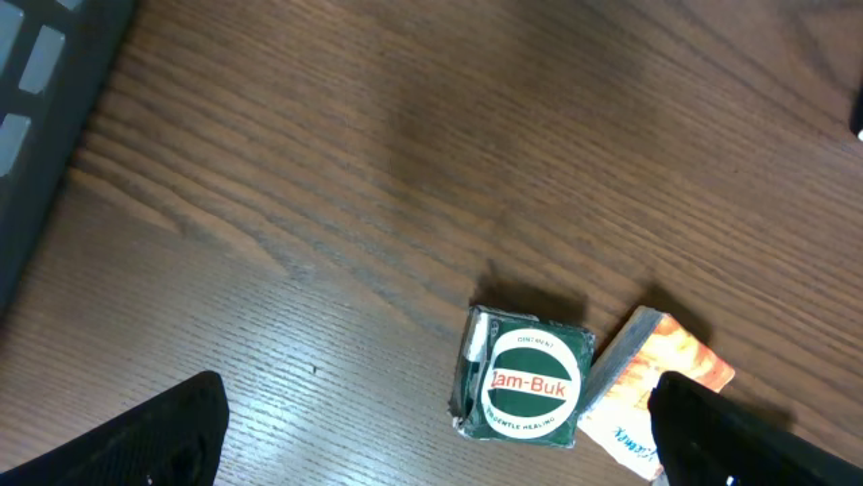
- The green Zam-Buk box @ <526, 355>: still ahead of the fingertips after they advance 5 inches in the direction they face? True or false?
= false
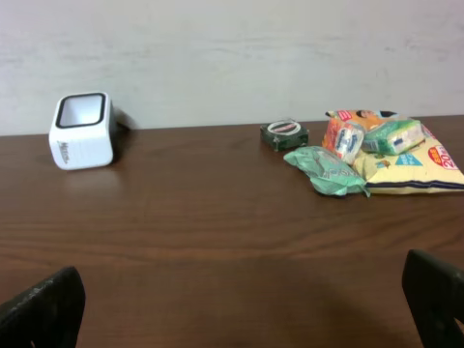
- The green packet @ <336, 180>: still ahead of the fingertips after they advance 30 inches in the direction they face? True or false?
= false
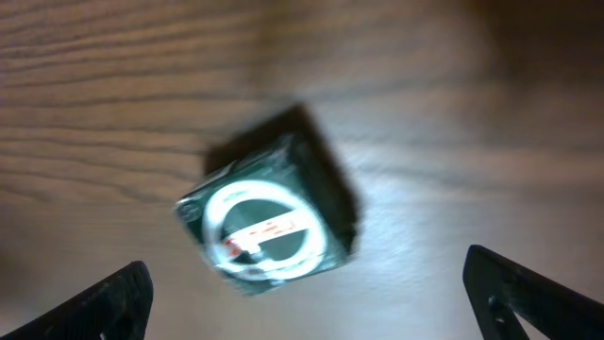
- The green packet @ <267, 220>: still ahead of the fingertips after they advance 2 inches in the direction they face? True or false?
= false
